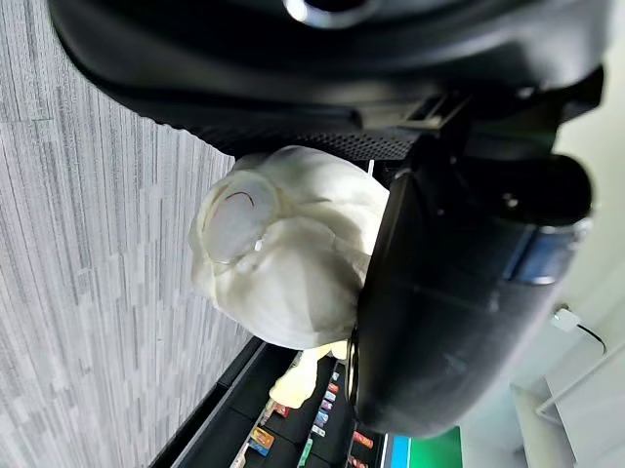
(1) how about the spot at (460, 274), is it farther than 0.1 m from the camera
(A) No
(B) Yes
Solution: (A)
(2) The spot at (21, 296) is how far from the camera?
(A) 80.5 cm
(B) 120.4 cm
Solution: (A)
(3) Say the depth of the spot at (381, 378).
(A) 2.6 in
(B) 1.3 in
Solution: (A)
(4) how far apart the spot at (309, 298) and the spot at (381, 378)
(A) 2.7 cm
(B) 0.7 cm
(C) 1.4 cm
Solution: (A)
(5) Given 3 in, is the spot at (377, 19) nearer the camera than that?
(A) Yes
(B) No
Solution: (A)
